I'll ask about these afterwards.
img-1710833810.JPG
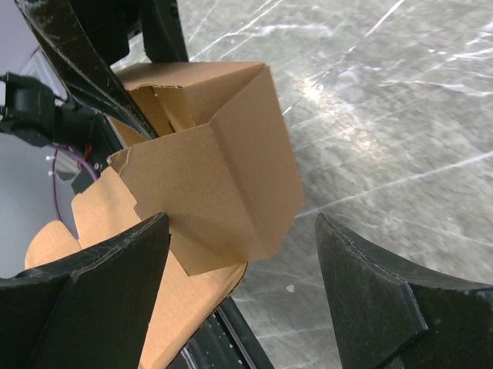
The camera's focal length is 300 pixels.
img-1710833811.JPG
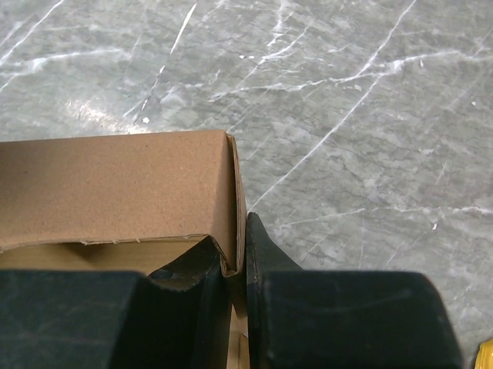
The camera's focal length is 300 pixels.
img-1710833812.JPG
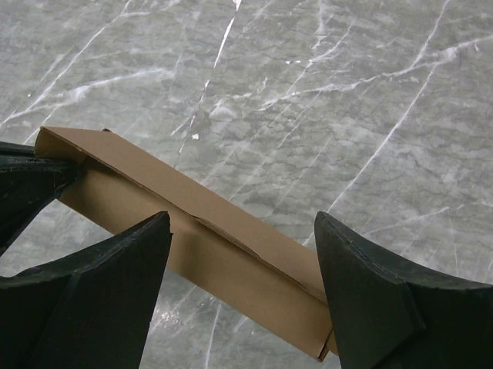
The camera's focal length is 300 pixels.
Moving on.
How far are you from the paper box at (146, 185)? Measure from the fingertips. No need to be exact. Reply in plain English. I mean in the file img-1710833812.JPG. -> The paper box at (146, 185) is 55 mm away.
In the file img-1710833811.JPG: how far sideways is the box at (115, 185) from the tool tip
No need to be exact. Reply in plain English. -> 37 mm to the left, roughly.
